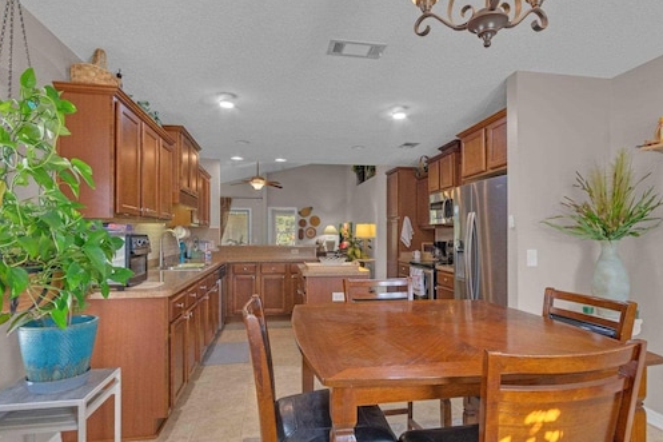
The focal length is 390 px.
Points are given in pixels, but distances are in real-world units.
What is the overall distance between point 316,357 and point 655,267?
255 cm

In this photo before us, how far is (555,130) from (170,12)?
263 cm

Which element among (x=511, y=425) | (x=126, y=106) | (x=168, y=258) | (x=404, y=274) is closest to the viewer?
(x=511, y=425)

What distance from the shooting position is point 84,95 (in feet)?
7.73

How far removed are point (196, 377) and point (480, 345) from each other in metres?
2.85

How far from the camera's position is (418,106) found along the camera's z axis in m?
3.56

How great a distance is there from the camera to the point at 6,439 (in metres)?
1.92

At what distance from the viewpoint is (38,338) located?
1601 mm

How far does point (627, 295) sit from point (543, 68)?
5.41ft

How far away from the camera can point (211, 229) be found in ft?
21.0

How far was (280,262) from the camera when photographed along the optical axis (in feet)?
17.9

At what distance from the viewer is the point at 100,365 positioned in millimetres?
2404

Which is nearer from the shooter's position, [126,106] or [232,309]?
[126,106]

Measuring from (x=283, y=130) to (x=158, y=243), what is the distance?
1875 mm

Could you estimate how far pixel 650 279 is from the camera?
254cm

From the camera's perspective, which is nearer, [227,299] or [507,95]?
[507,95]

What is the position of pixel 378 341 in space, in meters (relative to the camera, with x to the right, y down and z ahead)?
(0.17, 0.43, 1.39)

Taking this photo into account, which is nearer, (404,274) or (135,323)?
(135,323)

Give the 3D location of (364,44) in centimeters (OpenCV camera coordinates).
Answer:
(21, -109, 242)

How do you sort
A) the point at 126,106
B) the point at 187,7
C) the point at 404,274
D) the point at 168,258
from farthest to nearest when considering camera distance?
the point at 404,274 → the point at 168,258 → the point at 126,106 → the point at 187,7

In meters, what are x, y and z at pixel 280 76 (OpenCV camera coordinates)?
(-0.37, -1.07, 2.95)

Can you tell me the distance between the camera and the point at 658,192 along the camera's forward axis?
2481mm

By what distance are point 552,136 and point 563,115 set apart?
0.61 ft
